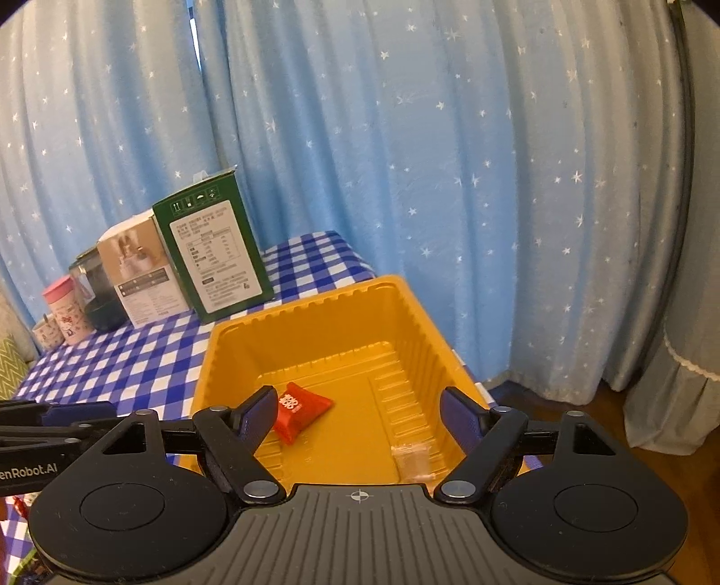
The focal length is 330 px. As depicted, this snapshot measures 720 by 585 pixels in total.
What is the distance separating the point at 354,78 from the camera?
1.912ft

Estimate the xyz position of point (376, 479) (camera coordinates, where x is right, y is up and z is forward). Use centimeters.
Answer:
(1.4, -12.7, 23.2)

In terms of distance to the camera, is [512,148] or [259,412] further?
[512,148]

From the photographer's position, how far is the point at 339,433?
0.280 meters

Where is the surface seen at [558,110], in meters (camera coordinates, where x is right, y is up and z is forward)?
(0.454, 0.454, 0.566)

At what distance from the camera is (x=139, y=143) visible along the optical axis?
649mm

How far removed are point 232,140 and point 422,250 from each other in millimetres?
521

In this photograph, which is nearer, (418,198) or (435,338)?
(435,338)

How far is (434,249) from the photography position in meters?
0.807

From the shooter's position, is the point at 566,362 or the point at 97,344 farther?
the point at 566,362

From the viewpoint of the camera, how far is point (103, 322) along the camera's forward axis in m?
0.537

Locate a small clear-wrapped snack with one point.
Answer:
[412,457]

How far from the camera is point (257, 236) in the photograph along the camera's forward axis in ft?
2.356

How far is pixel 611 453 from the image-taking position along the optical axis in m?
0.060

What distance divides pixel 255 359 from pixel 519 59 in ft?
2.563

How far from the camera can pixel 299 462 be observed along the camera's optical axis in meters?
0.259

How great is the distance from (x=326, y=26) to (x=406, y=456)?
30.22 inches

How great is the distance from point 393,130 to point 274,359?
55.4 cm
